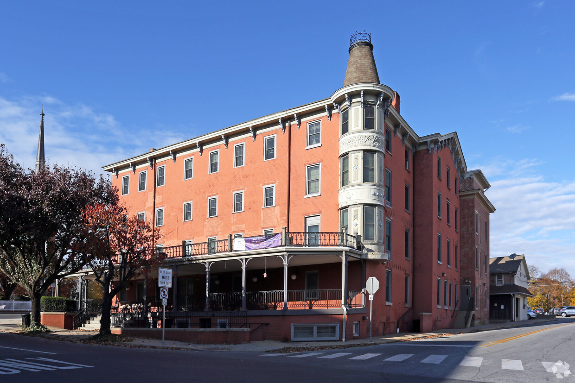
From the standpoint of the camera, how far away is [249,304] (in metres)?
28.8

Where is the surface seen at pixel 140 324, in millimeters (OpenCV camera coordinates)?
(-8572, 7775, 31312)

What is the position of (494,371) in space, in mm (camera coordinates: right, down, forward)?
(5134, 4483, 13367)

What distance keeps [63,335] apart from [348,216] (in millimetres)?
15860

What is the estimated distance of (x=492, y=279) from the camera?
5906 cm

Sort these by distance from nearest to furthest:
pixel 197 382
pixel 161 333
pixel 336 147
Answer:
pixel 197 382
pixel 161 333
pixel 336 147

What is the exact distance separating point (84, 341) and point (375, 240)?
49.2 feet

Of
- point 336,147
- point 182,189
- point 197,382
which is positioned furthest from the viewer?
point 182,189

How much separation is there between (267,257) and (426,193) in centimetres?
1359

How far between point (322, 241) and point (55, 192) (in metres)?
14.0

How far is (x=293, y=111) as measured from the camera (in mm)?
32219

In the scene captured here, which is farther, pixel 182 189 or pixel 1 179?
pixel 182 189

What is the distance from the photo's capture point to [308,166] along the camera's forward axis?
31.7 m

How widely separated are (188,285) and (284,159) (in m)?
11.1

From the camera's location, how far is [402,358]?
16359mm

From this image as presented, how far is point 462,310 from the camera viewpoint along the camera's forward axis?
41.5 metres

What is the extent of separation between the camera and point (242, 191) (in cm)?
3438

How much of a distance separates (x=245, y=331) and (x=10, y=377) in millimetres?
12937

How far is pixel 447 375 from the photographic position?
12711 millimetres

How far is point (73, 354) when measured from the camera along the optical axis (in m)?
17.6

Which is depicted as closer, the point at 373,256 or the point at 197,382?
the point at 197,382

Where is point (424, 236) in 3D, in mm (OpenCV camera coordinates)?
(8965, 2973, 35188)
